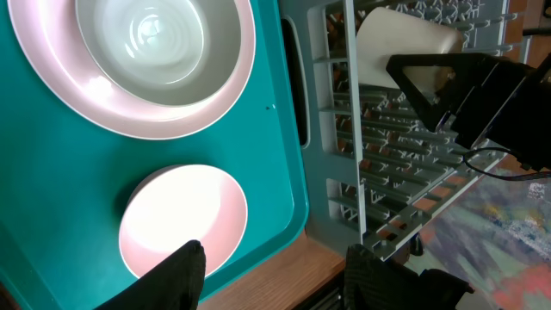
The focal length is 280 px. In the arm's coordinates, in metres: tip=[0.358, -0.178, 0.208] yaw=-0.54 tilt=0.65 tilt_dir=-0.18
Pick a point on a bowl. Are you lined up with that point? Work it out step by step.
Bowl: pixel (188, 201)
Going straight down, the gripper lands at: (145, 145)
Offset right in the picture ≈ 0.036 m
Offset up in the picture ≈ -0.064 m
Picture right, in the arm's axes = (cos(yaw), sin(yaw)) = (cos(-0.54), sin(-0.54)) = (0.858, -0.514)
Picture up, in the arm's axes = (-sin(yaw), cos(yaw)) = (0.514, 0.858)
Move = offset right × picture right + offset up × picture up = 0.036 × (0.858, -0.514) + (-0.064) × (0.514, 0.858) = (-0.002, -0.073) m
Goal = tip + move = (0.358, -0.178) + (-0.002, -0.073) = (0.356, -0.251) m
Length of the move = √((-0.002)² + (-0.073)²) = 0.073 m
Lined up (within 0.02 m)? 0.073 ≥ 0.02, so no
